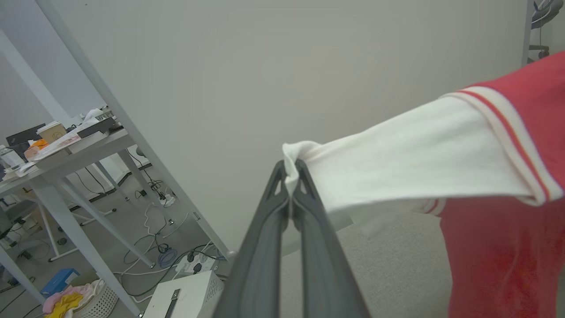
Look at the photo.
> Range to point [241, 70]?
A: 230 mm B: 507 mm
B
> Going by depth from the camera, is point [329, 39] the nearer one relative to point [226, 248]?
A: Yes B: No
A
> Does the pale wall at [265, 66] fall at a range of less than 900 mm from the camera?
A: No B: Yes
B
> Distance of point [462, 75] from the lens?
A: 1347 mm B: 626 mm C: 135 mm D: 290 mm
B
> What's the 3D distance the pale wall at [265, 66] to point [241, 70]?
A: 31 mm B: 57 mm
B
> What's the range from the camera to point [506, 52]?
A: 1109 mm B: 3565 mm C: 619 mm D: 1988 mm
C
